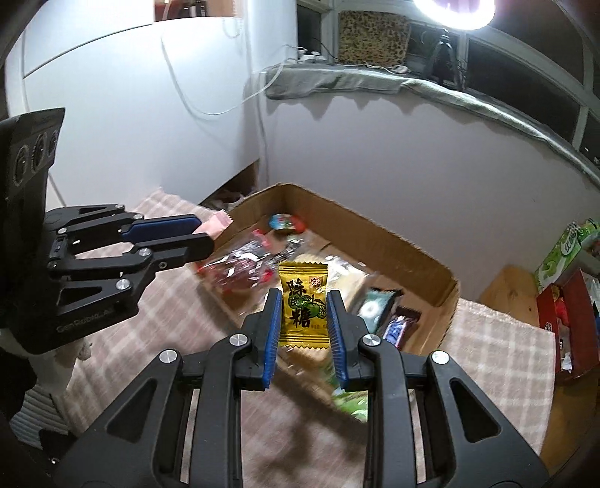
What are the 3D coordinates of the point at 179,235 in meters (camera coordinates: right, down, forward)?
(-0.087, -0.001, 0.149)

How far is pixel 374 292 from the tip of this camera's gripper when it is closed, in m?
0.110

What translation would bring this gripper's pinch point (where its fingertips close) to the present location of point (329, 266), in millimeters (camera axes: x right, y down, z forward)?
(27, -7, 96)

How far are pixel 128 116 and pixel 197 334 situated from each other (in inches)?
17.54

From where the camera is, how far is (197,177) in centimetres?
58.5

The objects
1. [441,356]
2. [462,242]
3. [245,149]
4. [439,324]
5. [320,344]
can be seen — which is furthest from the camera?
[245,149]

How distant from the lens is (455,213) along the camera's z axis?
570mm

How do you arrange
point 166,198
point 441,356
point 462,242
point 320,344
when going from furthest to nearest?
point 462,242
point 166,198
point 320,344
point 441,356

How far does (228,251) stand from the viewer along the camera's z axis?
0.280 metres

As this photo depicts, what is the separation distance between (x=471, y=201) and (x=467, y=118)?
23.5cm

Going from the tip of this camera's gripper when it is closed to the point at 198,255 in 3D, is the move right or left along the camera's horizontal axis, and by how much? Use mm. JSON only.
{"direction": "left", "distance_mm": 67}

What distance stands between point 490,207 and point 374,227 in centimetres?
52.4

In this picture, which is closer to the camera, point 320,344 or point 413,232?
point 320,344

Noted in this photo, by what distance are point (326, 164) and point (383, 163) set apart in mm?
183

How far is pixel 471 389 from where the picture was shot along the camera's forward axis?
4.5 centimetres

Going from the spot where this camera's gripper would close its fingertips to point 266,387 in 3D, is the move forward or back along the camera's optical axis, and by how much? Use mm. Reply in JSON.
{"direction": "back", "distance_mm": 62}

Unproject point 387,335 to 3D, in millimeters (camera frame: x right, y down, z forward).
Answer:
(80, 91, 191)

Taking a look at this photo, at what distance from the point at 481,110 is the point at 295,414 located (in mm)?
667

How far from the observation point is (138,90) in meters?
0.320

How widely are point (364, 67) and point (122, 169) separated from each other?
0.919 m

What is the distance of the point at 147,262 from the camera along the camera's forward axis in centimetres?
10.3

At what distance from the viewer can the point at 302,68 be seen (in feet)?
1.761

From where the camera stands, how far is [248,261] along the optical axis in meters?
0.227

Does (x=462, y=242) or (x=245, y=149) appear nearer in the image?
(x=462, y=242)

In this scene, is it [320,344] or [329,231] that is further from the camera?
[329,231]

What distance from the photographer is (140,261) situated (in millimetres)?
98

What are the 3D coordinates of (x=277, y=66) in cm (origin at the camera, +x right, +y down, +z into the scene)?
(-7.5, -52.7, 56.9)
